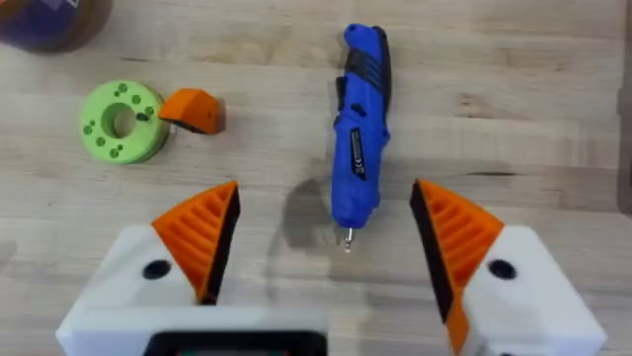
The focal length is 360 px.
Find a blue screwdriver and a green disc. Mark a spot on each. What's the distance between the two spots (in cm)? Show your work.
Blue screwdriver: at (362, 87), depth ≈ 35.4 cm
Green disc: at (119, 95), depth ≈ 37.9 cm
Gap in the image plane ≈ 25.2 cm
Depth gap = 37.9 - 35.4 = 2.5 cm
Total distance = √(gap in the image plane² + depth gap²) = √(25.2² + 2.5²) = 25.3 cm
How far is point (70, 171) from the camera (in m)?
0.397
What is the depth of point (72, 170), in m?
0.397
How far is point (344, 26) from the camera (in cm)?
39.6
